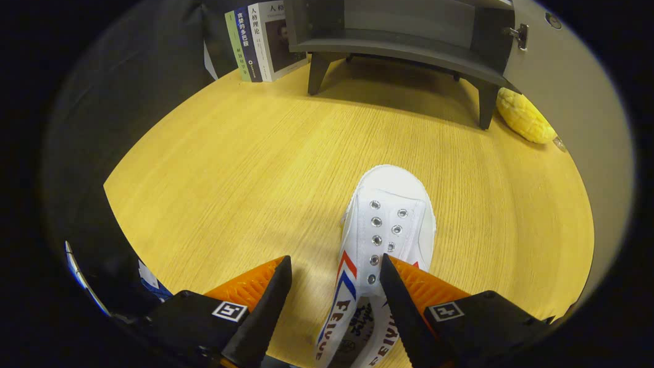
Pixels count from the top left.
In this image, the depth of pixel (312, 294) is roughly 15.0 centimetres.
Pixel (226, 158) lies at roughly 25.2 centimetres from the camera.
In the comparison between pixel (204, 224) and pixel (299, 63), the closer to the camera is pixel (204, 224).
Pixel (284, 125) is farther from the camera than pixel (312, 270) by 11.7 centimetres.
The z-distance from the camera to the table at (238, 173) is 23.4 centimetres.
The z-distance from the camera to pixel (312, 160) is 23.5 centimetres.
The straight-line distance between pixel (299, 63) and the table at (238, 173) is 36.9 centimetres.
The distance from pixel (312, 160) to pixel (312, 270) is 13.8 centimetres.
